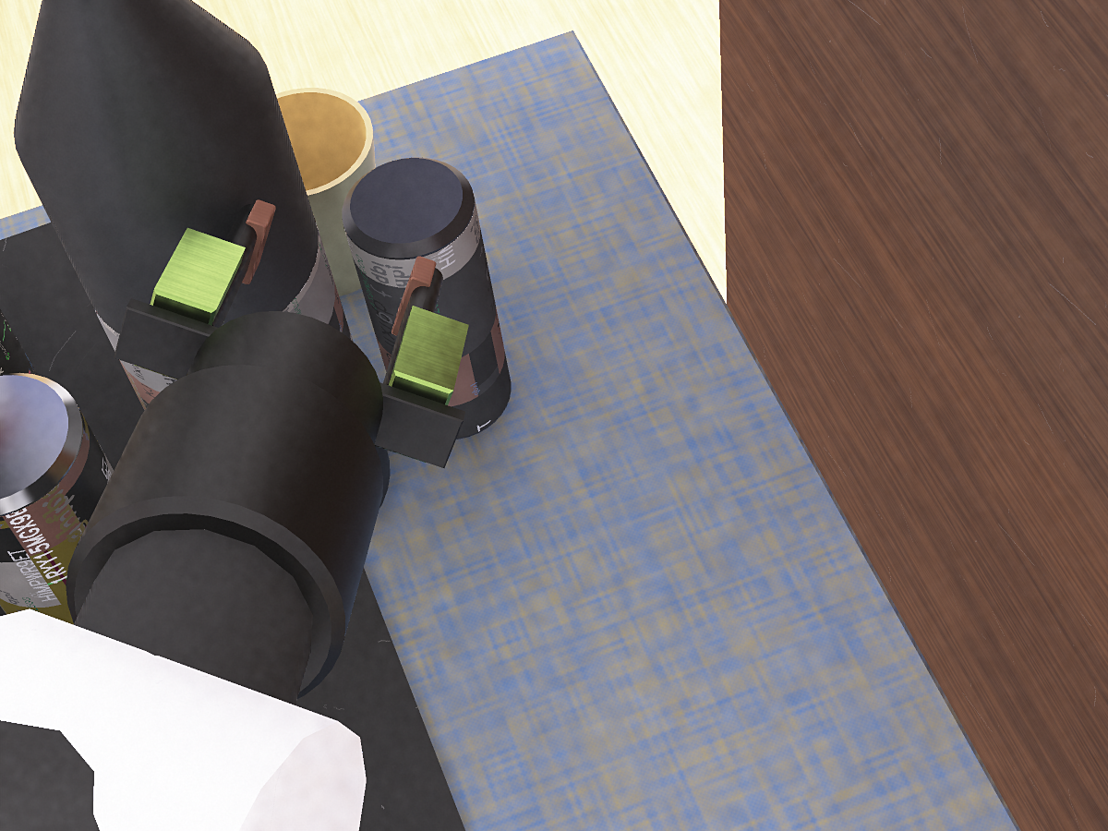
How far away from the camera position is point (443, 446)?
536mm

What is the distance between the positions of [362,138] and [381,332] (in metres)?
0.120

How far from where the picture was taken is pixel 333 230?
2.622 feet

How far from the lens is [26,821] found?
335 mm

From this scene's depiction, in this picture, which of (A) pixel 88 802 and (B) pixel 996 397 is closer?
(A) pixel 88 802

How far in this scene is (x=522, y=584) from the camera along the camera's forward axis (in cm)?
74.4

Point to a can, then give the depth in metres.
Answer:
(443,233), 0.684 metres

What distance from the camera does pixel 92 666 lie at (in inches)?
14.66

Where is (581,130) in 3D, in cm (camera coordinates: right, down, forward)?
(1.4, -14.4, 89.2)

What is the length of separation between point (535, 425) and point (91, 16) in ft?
1.020

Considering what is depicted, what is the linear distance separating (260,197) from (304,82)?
1283 millimetres

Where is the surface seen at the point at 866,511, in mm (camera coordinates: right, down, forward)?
(184, 56, 1039)

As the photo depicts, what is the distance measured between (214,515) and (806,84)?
537 mm

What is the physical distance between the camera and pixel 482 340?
2.437 feet

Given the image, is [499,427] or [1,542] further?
[499,427]

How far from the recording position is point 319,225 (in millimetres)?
793

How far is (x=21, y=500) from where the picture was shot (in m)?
0.644

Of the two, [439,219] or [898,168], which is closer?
[439,219]
